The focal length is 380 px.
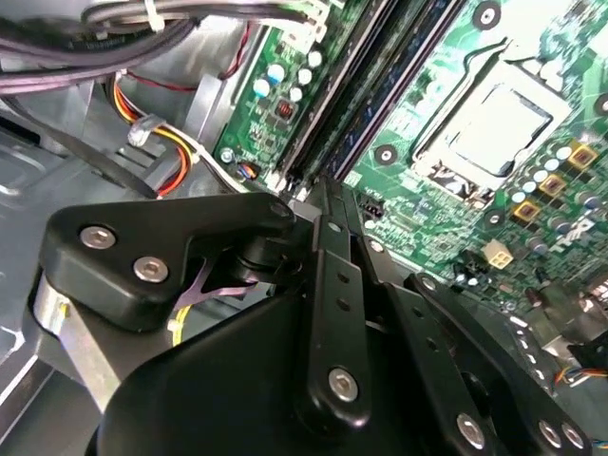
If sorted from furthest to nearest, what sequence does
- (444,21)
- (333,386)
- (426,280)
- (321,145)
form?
1. (321,145)
2. (444,21)
3. (426,280)
4. (333,386)

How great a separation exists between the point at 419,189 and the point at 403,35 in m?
0.08

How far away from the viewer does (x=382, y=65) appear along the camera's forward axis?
0.562 ft

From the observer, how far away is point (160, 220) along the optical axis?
0.280 feet

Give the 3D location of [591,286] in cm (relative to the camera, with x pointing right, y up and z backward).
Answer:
(18.0, -3.8, -23.2)

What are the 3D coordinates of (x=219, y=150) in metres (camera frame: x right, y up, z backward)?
(-0.045, 0.041, -0.205)

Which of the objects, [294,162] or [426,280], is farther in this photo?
[294,162]

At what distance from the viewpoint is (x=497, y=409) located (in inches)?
3.40

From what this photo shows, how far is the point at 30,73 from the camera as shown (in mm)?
119

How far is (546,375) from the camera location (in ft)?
0.73

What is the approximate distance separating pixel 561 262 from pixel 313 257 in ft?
0.67

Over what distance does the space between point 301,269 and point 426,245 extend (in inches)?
5.44

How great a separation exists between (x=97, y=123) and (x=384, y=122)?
0.14 meters

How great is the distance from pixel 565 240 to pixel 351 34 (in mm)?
172

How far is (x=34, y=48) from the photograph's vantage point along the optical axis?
11.0cm

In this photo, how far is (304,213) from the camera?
134 mm

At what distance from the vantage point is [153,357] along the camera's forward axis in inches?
2.46

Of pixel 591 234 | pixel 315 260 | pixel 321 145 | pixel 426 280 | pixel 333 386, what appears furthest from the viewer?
pixel 591 234

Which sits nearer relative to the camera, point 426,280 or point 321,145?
point 426,280

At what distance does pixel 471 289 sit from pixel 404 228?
6.6 centimetres

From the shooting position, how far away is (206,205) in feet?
0.33

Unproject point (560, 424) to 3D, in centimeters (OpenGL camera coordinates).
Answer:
(5.7, -4.4, -8.2)

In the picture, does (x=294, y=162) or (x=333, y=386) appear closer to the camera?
(x=333, y=386)
